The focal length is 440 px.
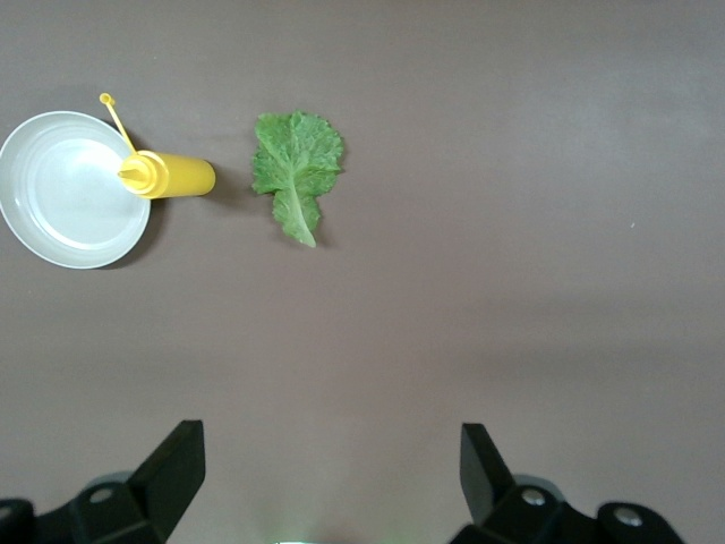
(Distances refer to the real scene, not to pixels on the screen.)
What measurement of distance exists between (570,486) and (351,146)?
580 mm

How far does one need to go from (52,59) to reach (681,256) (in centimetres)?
85.3

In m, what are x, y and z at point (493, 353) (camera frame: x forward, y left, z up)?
(0.607, -0.177, -0.110)

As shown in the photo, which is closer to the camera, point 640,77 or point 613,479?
point 640,77

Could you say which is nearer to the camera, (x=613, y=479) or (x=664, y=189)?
(x=664, y=189)

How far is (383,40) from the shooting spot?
0.538 meters

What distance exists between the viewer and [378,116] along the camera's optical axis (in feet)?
1.817

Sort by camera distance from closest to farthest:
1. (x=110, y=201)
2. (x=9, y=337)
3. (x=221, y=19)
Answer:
(x=221, y=19) → (x=110, y=201) → (x=9, y=337)

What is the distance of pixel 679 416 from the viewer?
618 mm

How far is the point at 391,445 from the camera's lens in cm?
63.6

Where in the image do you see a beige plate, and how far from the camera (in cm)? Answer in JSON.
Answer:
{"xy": [69, 188], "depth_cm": 57.3}

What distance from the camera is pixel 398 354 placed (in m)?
0.610

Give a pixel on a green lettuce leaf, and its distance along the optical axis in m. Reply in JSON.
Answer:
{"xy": [297, 164], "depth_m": 0.547}

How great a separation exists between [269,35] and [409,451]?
592 millimetres

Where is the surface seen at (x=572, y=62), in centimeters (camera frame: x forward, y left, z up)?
(53.7, -25.6, 26.1)

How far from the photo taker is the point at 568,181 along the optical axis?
56.3cm

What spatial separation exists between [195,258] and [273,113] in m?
0.219

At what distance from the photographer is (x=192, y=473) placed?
140mm

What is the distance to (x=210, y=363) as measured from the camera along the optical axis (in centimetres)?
62.0
